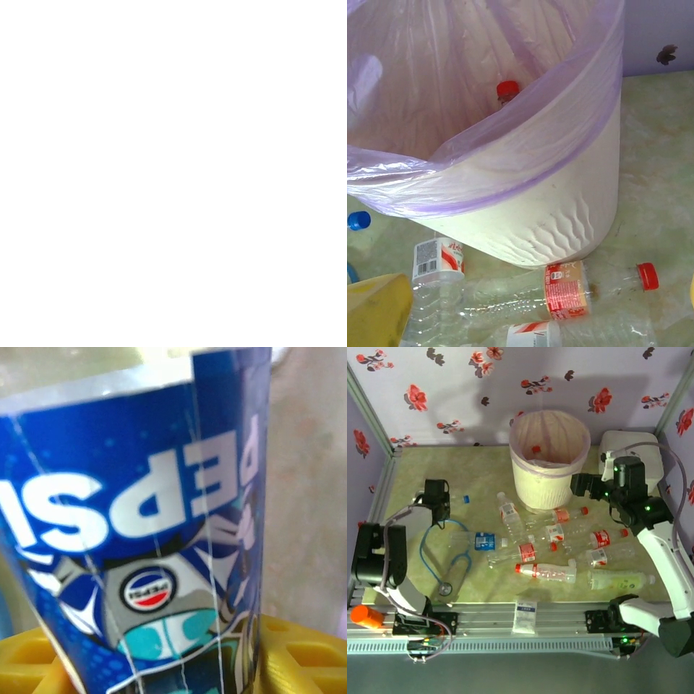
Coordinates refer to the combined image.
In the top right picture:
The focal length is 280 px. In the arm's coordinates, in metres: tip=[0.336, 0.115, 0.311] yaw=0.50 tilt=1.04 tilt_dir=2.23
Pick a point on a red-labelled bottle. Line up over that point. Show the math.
Red-labelled bottle: at (568, 290)
Going straight down, the gripper lands at: (617, 336)
Error right in the picture ≈ -0.042 m
Error up in the picture ≈ 0.044 m
Picture right, in the arm's axes = (cos(yaw), sin(yaw)) = (cos(0.50), sin(0.50)) = (0.878, 0.479)
Picture up, in the arm's axes = (-sin(yaw), cos(yaw)) = (-0.479, 0.878)
Move = error right × picture right + error up × picture up = -0.042 × (0.878, 0.479) + 0.044 × (-0.479, 0.878) = (-0.058, 0.019) m
Goal = tip + move = (0.336, 0.115) + (-0.058, 0.019) = (0.278, 0.134) m
Length of the move = √((-0.058)² + 0.019²) = 0.061 m
Lined up before moving (within 0.02 m)? 0.061 ≥ 0.02, so no
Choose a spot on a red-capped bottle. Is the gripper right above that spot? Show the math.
Red-capped bottle: at (507, 88)
Going straight down, the gripper lands at: (617, 336)
Error right in the picture ≈ -0.090 m
Error up in the picture ≈ 0.287 m
Picture right, in the arm's axes = (cos(yaw), sin(yaw)) = (cos(0.50), sin(0.50)) = (0.878, 0.479)
Picture up, in the arm's axes = (-sin(yaw), cos(yaw)) = (-0.479, 0.878)
Move = error right × picture right + error up × picture up = -0.090 × (0.878, 0.479) + 0.287 × (-0.479, 0.878) = (-0.216, 0.209) m
Goal = tip + move = (0.336, 0.115) + (-0.216, 0.209) = (0.120, 0.324) m
Length of the move = √((-0.216)² + 0.209²) = 0.301 m
Lined up (within 0.02 m)? 0.301 ≥ 0.02, so no
